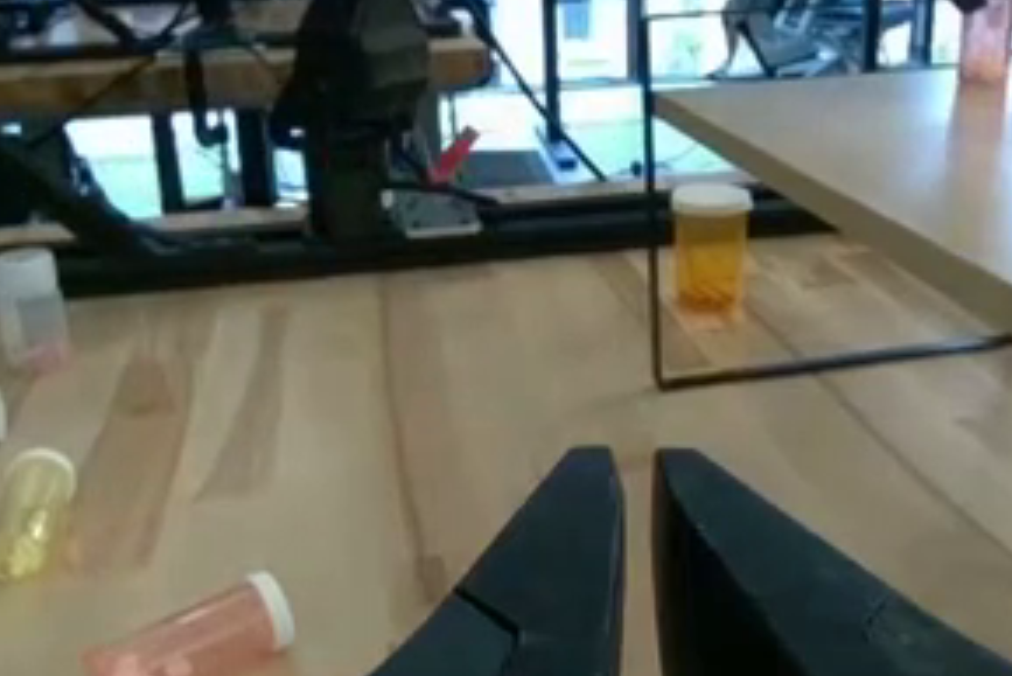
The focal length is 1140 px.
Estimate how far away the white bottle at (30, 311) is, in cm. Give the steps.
Real span ≈ 6.7 cm
Opposite edges: (18, 249), (43, 373)
Span in the image = √((43 − 18)² + (373 − 249)²) = 126 px
Distance = focal length × real span / span in the image = 1140 × 6.7 / 126 = 60.6 cm
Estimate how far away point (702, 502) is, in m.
0.091
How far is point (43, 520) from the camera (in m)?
0.443
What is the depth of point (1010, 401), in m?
0.532
